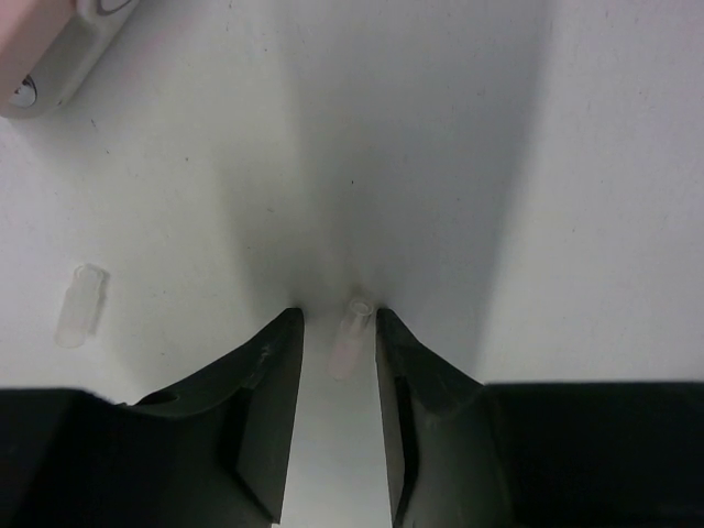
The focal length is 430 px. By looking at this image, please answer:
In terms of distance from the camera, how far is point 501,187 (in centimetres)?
11.8

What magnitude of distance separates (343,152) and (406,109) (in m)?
0.019

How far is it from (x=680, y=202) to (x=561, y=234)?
0.033 meters

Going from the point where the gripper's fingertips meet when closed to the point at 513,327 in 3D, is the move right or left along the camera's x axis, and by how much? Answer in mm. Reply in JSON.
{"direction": "right", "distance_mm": 61}

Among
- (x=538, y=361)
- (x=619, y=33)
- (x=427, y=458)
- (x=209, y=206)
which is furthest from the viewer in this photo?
(x=538, y=361)

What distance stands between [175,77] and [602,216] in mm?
120

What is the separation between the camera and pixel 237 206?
4.84 inches

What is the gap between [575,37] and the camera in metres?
0.096

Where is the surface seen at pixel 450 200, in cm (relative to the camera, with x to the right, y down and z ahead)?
(2.7, -1.9, 12.1)

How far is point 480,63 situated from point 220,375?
9.0 cm

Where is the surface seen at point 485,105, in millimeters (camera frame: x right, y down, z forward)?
(32, -40, 105)

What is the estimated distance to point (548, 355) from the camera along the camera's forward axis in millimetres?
159

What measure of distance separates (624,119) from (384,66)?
6.2 cm

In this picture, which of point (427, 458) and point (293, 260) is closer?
point (427, 458)

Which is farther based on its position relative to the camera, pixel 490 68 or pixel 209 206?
pixel 209 206

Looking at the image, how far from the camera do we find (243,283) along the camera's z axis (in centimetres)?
14.0

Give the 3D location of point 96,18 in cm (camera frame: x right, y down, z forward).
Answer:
(-5.3, -5.2, 8.8)

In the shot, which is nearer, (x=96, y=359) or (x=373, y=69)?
(x=373, y=69)

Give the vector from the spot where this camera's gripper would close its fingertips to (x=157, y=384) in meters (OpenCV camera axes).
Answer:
(-0.074, 0.030, 0.023)

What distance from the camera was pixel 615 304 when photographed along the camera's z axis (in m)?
0.144

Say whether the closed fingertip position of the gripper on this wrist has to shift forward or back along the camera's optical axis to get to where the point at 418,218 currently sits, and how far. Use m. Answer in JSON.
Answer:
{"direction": "back", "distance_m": 0.025}

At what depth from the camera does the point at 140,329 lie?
15.3cm

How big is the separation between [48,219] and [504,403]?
0.140 metres

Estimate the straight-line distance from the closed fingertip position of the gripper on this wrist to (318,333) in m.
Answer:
0.010

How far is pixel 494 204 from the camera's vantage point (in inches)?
4.78

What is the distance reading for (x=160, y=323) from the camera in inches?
5.97

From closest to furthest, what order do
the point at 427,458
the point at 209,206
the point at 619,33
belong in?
the point at 427,458 < the point at 619,33 < the point at 209,206
